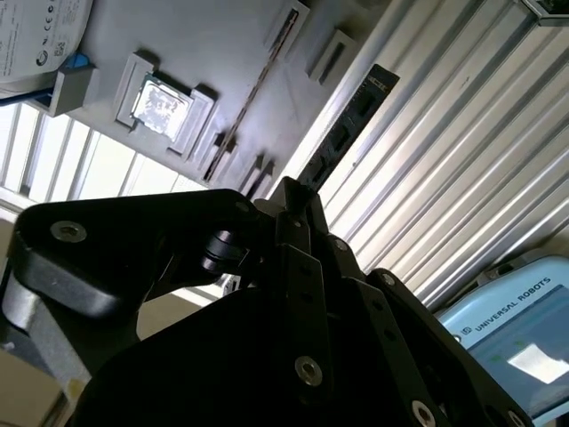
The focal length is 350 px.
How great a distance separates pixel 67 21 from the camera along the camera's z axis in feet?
0.710

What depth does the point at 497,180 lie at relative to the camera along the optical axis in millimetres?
300

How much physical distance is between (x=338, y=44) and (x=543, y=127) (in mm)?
184

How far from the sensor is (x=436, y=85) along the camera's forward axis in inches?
10.37

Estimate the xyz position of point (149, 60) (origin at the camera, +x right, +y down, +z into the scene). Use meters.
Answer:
(-0.096, -0.109, 0.250)

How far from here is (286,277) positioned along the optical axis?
85 millimetres

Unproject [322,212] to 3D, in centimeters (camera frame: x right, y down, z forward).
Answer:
(1.6, 0.0, 14.3)

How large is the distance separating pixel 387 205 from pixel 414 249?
0.058m

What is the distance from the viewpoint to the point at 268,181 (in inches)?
10.76

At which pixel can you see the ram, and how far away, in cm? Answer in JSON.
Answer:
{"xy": [343, 133], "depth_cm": 13.5}

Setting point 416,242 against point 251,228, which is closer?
point 251,228

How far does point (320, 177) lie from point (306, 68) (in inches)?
5.45

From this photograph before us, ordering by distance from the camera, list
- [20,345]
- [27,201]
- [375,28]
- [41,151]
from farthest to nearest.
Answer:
[27,201]
[41,151]
[375,28]
[20,345]

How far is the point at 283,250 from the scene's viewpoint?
97mm

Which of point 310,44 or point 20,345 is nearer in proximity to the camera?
point 20,345

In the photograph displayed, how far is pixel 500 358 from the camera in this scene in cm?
35.9

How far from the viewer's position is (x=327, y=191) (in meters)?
0.310

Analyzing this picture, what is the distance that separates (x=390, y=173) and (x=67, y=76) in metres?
0.250
